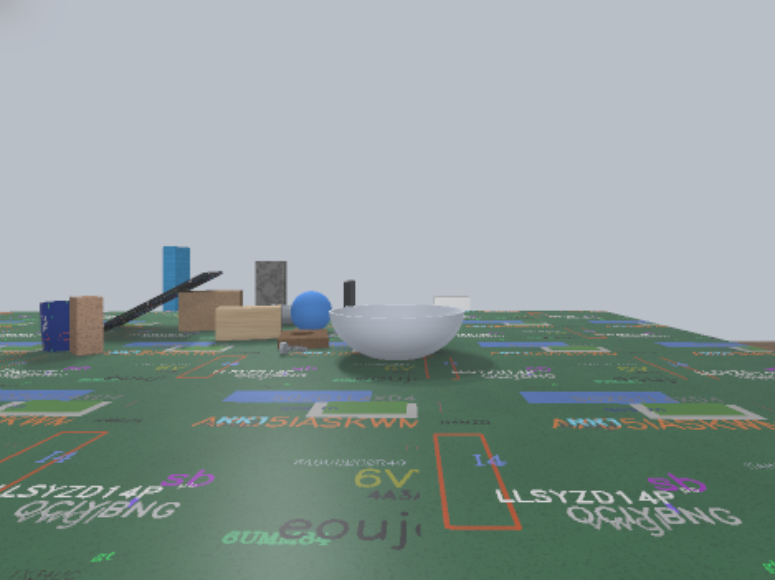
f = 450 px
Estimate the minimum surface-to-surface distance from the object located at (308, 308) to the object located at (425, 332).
0.11 m
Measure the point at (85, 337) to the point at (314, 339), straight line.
0.27 m
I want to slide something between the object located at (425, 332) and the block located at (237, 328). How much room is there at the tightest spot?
0.12 m
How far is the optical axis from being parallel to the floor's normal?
87 deg
